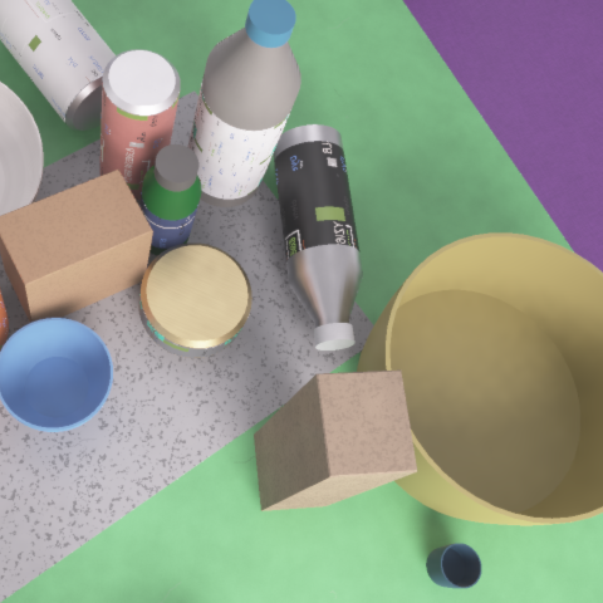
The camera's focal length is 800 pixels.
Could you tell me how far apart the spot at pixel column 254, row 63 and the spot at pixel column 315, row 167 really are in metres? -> 0.133 m
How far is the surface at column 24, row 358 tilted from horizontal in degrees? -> 59°
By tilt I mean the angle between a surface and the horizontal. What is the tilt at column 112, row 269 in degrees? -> 90°
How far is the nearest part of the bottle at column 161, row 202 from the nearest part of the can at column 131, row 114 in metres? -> 0.009 m
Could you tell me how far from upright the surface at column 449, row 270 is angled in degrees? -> 6°
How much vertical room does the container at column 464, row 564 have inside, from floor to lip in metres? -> 0.024 m
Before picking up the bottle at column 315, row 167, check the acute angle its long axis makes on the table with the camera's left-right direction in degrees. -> 83°
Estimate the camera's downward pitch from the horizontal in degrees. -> 65°
